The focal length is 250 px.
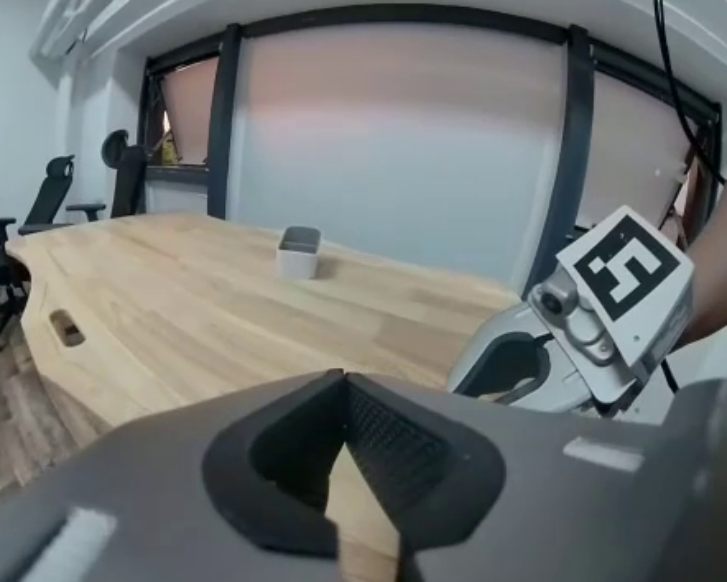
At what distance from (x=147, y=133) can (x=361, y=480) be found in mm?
2319

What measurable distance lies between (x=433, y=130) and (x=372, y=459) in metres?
1.137

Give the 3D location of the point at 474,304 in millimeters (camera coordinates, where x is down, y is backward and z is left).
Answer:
(36, -549, -252)

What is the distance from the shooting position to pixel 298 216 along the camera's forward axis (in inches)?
47.77

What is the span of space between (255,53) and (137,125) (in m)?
1.136

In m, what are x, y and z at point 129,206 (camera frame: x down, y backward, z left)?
(-0.370, -0.846, 1.119)

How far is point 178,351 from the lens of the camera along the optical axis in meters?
0.267

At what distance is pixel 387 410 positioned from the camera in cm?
8.6

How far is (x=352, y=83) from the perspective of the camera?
89.2cm

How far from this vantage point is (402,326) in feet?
1.404

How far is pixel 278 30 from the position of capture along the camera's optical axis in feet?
2.657

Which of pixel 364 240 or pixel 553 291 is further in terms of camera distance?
pixel 364 240

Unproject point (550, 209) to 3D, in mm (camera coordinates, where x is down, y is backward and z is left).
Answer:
(-308, -866, -775)

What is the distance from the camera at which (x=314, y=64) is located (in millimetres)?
887

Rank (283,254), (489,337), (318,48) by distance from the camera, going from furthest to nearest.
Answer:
1. (318,48)
2. (283,254)
3. (489,337)

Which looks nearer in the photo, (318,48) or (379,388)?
(379,388)

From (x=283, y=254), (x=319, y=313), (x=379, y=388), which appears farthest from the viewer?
(x=283, y=254)

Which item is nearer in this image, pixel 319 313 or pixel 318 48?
pixel 319 313

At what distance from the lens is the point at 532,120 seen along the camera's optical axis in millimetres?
784

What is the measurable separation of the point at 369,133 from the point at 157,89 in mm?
1738

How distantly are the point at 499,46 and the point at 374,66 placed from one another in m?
0.562

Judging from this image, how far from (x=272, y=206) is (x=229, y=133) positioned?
50.6 centimetres

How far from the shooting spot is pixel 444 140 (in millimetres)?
909
